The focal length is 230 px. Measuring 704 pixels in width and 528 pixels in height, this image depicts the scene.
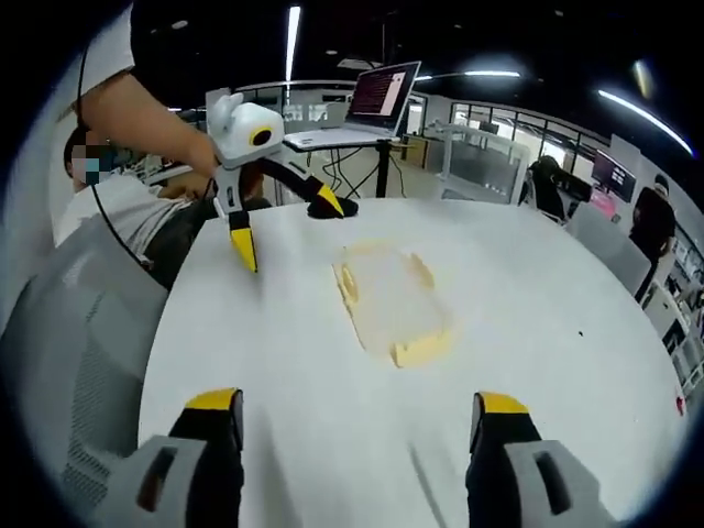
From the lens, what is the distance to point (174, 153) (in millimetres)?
215

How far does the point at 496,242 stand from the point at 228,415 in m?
0.52

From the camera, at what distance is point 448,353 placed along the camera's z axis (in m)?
0.22

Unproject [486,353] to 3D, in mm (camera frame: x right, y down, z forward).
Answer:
(147, 80, 216)

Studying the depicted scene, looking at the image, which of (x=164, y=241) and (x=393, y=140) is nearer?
(x=393, y=140)

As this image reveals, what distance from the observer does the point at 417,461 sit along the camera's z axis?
13.6cm

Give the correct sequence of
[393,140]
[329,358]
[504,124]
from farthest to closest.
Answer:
[504,124]
[393,140]
[329,358]

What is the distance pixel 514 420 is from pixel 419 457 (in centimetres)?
11.3

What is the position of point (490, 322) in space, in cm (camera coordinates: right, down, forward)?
(17.1, 5.3, 25.0)

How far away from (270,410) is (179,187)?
3.635ft

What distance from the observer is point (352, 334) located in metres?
0.23

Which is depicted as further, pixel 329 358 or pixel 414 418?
pixel 329 358

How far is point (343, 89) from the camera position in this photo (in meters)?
3.98

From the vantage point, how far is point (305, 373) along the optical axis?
0.644 feet

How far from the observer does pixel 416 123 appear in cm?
456.0

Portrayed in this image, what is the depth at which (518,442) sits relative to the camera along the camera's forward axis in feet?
0.17

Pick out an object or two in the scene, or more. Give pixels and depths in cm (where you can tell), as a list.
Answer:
- long ceiling light (290, 39)
- open laptop (371, 105): 55.3 cm

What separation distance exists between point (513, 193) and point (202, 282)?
1.22 meters
